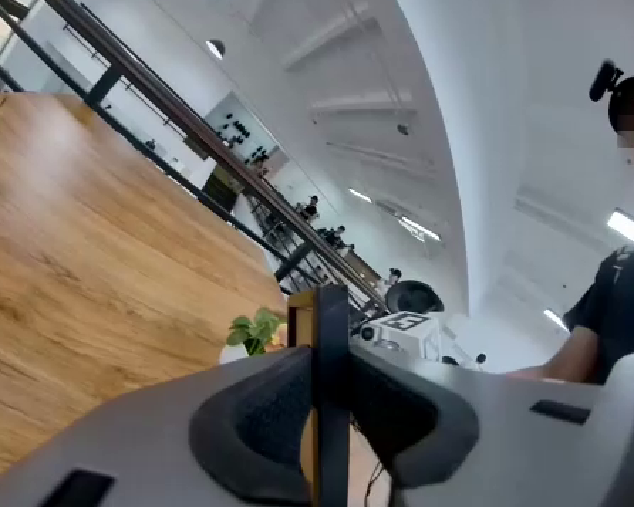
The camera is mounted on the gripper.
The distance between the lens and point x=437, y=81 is 0.98 m.
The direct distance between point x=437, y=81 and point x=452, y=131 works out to 0.40 m.
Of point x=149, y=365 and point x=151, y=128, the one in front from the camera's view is point x=149, y=365.
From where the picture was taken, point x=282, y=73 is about 4.19 m away.
